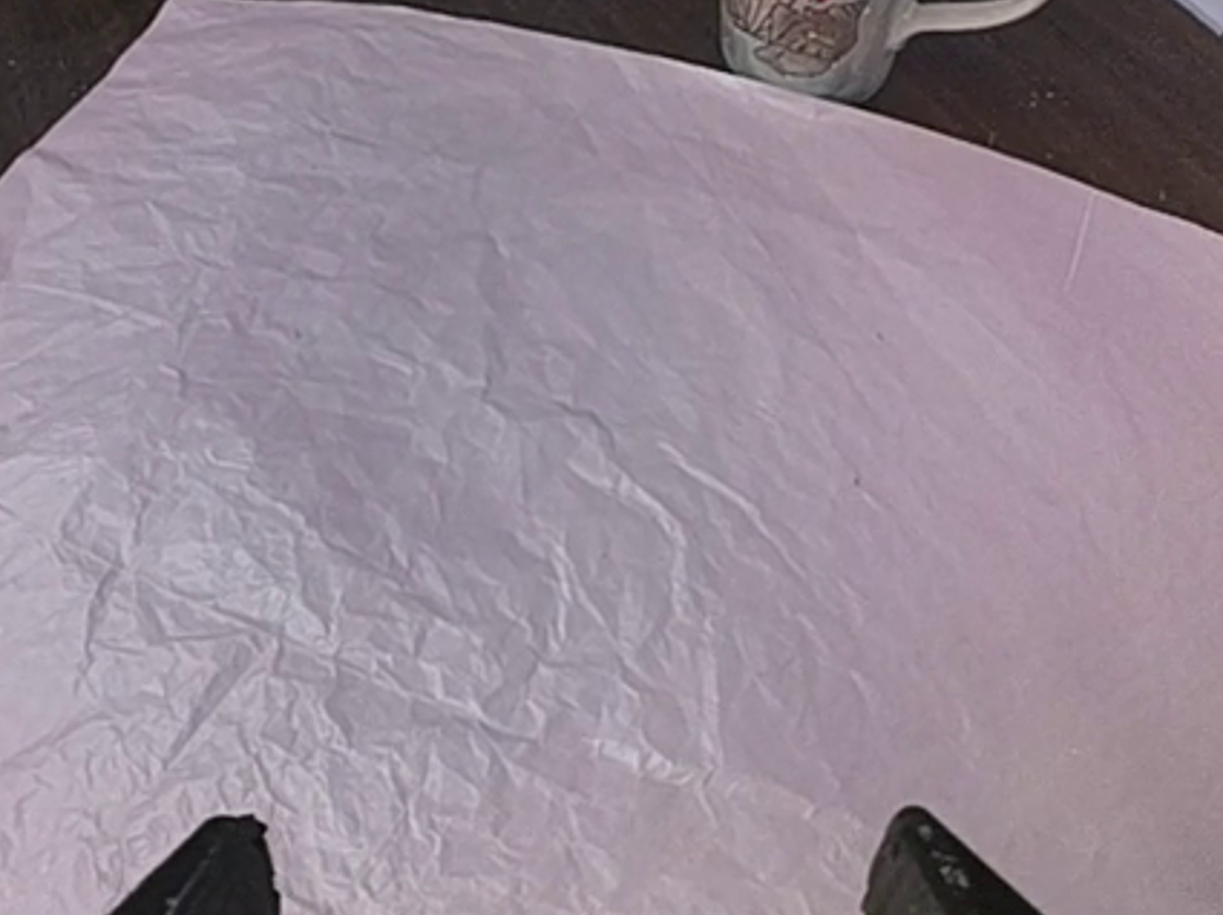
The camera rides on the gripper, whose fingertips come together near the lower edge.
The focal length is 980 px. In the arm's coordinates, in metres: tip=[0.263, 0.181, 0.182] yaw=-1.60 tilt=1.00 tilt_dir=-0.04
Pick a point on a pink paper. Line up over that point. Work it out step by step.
Pink paper: at (539, 470)
Spot straight below the gripper: (566, 899)
Offset right in the image ≈ -0.006 m
Offset up in the image ≈ 0.129 m
Image right, in the arm's axes = (cos(yaw), sin(yaw)) = (cos(-1.60), sin(-1.60)) = (-0.029, -1.000)
Image up, in the arm's axes = (-sin(yaw), cos(yaw)) = (1.000, -0.029)
Move = offset right × image right + offset up × image up = -0.006 × (-0.029, -1.000) + 0.129 × (1.000, -0.029) = (0.129, 0.002) m
Target = tip + move = (0.263, 0.181) + (0.129, 0.002) = (0.392, 0.183) m
Distance to move = √(0.129² + 0.002²) = 0.129 m
Lined up before the move (within 0.02 m)? 0.129 ≥ 0.02, so no
